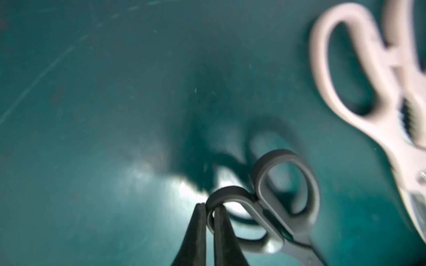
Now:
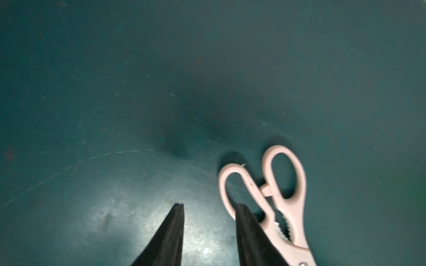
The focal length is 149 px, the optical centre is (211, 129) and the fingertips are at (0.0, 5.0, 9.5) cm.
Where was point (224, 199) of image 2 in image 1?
[326, 82]
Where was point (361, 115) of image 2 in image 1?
out of view
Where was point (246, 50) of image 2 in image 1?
out of view
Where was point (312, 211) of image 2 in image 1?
out of view
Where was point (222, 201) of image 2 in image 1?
[323, 86]
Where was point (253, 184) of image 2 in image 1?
[377, 39]
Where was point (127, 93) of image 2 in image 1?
out of view
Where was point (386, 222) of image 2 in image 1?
out of view
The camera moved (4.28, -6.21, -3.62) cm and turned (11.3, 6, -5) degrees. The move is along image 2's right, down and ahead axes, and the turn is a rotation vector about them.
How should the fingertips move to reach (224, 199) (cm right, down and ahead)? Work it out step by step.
Same point in image 1: (326, 82)
Lens distortion: small, but non-square pixels can throw off triangulation
Depth by eye ≈ 12.7 cm
Right of the camera ≈ 1.1 cm
Down from the camera ≈ 5.6 cm
Offset = (right, down, depth) - fingertips = (1.1, 5.6, 12.7) - (0.0, 5.0, 9.5) = (1.1, 0.6, 3.2) cm
Between the fingers? no
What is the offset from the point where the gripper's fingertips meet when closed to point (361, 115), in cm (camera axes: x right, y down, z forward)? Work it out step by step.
Same point in image 1: out of view, so can't triangulate
Depth by eye ≈ 14.4 cm
Right of the camera = (x - centre x) · depth / focal length = (361 - 211) · 14.4 / 149 = 14.5 cm
Down from the camera = (y - centre y) · depth / focal length = (115 - 129) · 14.4 / 149 = -1.4 cm
Offset = (right, down, depth) - fingertips = (14.5, -1.4, 14.4) - (0.0, 5.0, 9.5) = (14.5, -6.4, 4.9) cm
Between the fingers? no
